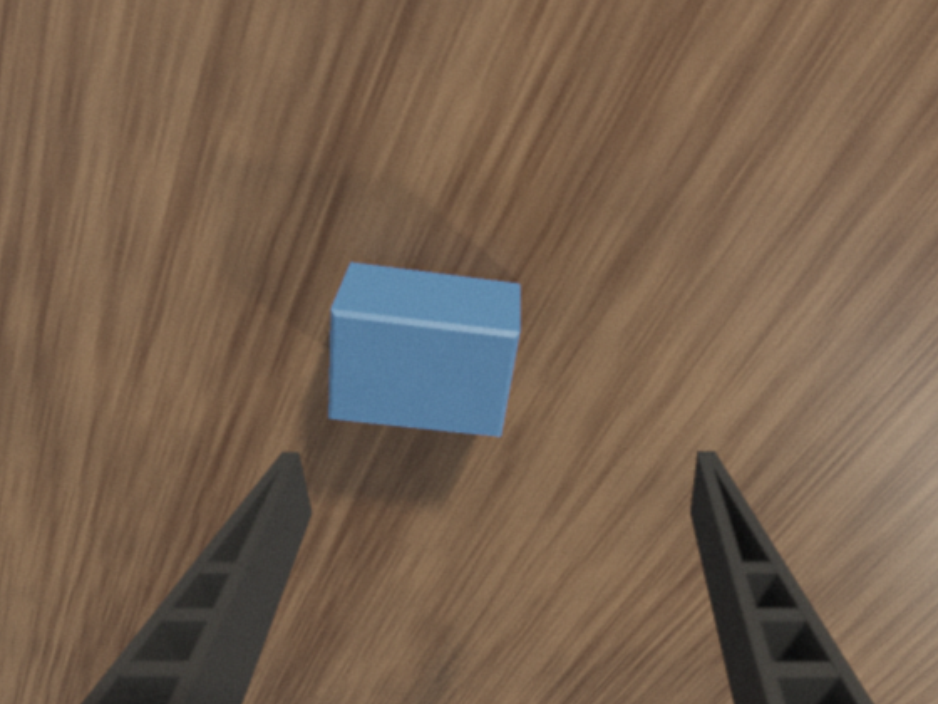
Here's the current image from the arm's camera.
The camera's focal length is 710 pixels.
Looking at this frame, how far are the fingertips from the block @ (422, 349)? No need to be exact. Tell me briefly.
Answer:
About 5 cm straight-line.
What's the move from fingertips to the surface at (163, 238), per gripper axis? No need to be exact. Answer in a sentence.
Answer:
10 cm left, 2 cm up and 7 cm forward to get there.
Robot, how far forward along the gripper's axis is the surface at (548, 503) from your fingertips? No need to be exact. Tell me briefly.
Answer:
About 8 cm along the axis.
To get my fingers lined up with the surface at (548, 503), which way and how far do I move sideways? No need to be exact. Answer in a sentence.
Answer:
It's 1 cm right.
